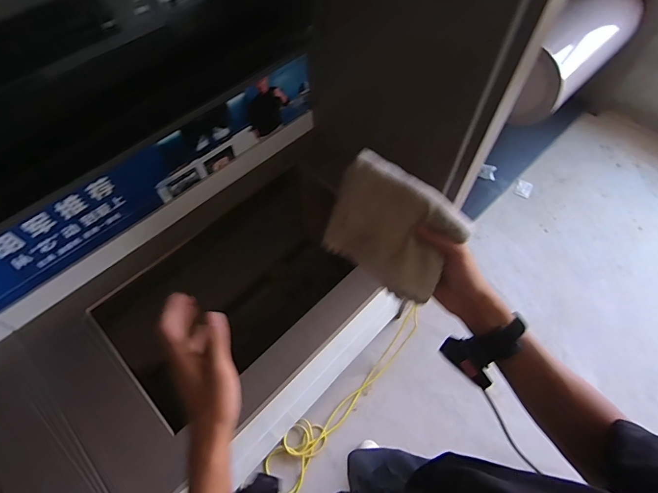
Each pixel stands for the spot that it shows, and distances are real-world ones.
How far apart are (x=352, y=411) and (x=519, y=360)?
111.2 cm

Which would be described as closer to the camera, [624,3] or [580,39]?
[624,3]

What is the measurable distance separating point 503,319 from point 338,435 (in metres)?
1.14

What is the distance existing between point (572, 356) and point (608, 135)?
1.19 m

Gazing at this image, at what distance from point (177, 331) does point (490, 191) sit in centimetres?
170.4

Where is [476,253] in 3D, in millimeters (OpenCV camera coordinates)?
(681, 33, 1702)

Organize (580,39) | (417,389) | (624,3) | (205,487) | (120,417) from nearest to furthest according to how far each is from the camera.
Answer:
(205,487)
(120,417)
(417,389)
(624,3)
(580,39)

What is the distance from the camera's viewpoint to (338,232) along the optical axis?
1.647ft

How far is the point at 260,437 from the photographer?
1.32 metres

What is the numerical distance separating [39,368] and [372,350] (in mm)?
1100

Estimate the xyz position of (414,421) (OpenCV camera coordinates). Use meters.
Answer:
(0.319, 0.655, 1.395)

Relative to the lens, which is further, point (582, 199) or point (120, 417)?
point (582, 199)

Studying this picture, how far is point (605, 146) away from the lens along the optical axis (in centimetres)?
187.5

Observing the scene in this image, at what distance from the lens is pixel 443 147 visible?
844 mm

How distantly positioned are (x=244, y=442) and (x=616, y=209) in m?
1.90

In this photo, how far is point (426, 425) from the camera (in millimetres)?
1384

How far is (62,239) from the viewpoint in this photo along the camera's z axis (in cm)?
78.4

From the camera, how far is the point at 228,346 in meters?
0.39

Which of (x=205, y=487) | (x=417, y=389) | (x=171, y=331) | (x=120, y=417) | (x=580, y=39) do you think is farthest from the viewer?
(x=580, y=39)

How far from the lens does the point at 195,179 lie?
0.95 m

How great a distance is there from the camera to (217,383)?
0.38m

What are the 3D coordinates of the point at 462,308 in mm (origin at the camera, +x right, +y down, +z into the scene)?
(168, 77, 464)

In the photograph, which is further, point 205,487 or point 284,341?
point 284,341
